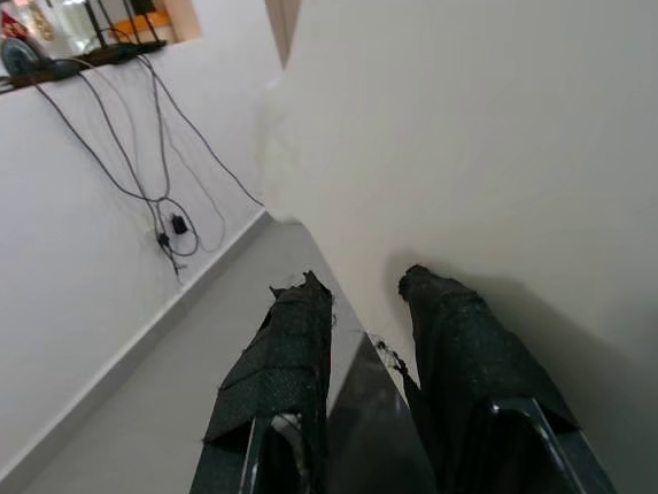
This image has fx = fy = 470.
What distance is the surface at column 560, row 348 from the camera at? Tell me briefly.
Roughly 8.3cm.
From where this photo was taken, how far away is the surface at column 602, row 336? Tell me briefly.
Depth: 7.7cm.
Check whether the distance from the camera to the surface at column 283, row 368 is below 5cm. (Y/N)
N
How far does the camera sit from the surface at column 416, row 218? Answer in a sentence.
The surface at column 416, row 218 sits about 10.3cm away.
